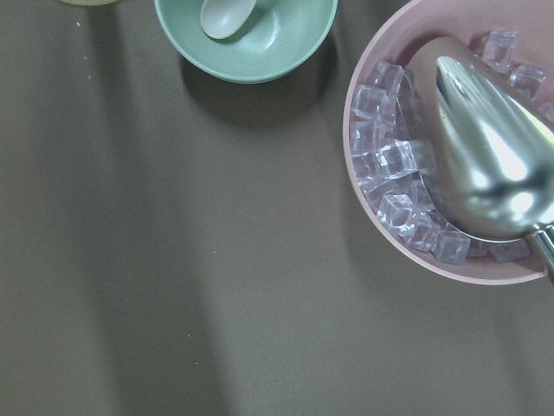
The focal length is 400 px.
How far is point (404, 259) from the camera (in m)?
0.353
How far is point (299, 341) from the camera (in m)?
0.349
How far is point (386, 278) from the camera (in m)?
0.352
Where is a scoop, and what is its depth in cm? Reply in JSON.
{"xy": [483, 146], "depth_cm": 26.3}
